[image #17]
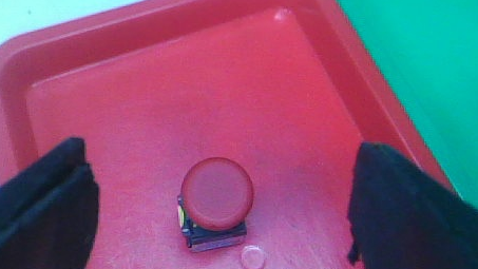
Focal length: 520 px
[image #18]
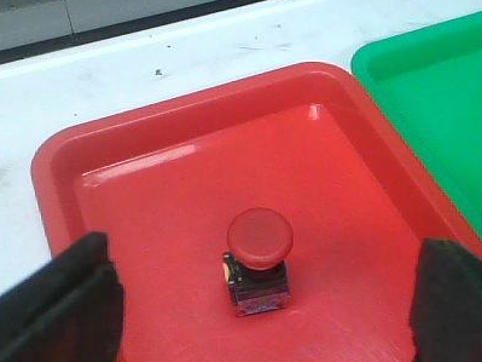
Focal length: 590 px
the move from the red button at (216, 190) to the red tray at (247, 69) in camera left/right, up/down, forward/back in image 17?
right by 2.0 cm, then up by 6.1 cm, then forward by 12.4 cm

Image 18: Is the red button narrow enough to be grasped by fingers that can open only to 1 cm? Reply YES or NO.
NO

